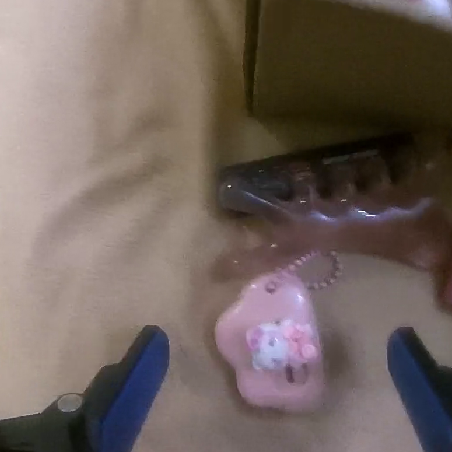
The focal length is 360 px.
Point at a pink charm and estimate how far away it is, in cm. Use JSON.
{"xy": [267, 336], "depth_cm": 12.4}
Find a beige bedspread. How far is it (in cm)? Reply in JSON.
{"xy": [95, 109], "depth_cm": 13.0}
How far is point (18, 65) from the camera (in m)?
0.13
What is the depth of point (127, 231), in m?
0.13
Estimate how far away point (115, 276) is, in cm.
12.9
